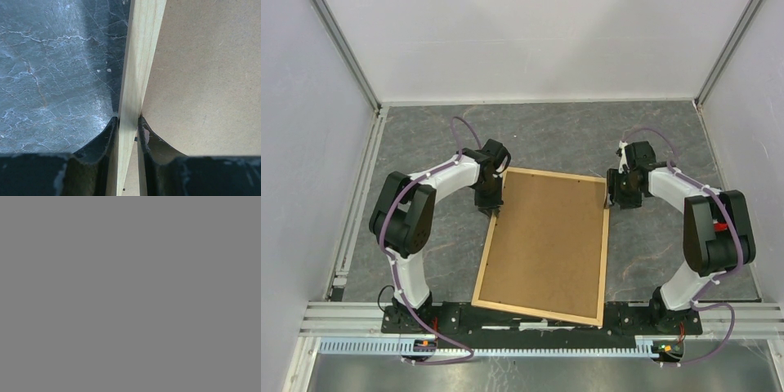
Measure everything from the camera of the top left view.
Q: Distance of the wooden strip at pixel (136,78) from the lens (cm)?
A: 12.4 centimetres
Q: How far does the camera sit from point (62,125) (cm)?
A: 15.7 centimetres
Q: depth of point (171,125) relative to point (48,101), how much more
(in cm)
A: 2.5 centimetres
Q: I'd like the distance from the camera to point (36,116). (in cm)
A: 14.6 centimetres
